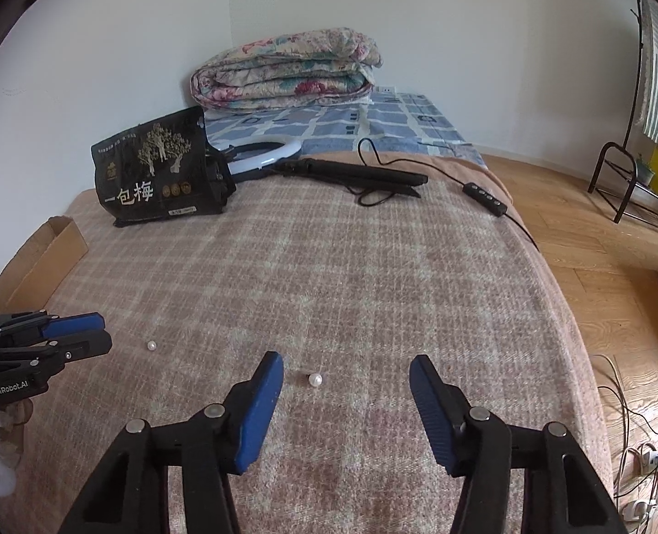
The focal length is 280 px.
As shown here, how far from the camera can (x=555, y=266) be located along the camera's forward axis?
688 millimetres

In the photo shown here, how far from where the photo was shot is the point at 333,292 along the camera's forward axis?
9.26 inches

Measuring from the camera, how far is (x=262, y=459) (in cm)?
13.8

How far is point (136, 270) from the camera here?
28.4 centimetres

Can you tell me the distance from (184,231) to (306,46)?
2.799 feet

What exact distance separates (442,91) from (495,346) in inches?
58.40

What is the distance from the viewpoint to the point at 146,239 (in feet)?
1.089

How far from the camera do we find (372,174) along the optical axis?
0.358 meters

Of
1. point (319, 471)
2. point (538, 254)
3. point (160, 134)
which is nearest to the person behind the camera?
point (319, 471)

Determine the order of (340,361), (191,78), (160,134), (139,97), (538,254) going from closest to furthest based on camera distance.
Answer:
1. (340,361)
2. (538,254)
3. (160,134)
4. (139,97)
5. (191,78)

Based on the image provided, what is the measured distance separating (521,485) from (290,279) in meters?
0.246

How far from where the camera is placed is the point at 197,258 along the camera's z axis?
287 mm

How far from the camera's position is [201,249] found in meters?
0.298

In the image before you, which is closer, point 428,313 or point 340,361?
point 340,361

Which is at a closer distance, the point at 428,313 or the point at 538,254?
the point at 428,313

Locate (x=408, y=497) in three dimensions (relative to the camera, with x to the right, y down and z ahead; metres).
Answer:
(0.043, 0.130, 0.114)

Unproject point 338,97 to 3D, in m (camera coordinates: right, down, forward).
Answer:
(0.026, -0.639, 0.918)

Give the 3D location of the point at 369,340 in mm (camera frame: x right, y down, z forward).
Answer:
(29, 53, 197)

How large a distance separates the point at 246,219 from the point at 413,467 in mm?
308

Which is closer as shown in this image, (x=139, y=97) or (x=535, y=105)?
(x=139, y=97)

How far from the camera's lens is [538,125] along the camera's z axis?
114.2 cm

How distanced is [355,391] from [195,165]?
1.041 ft

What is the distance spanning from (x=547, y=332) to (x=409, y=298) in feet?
0.414
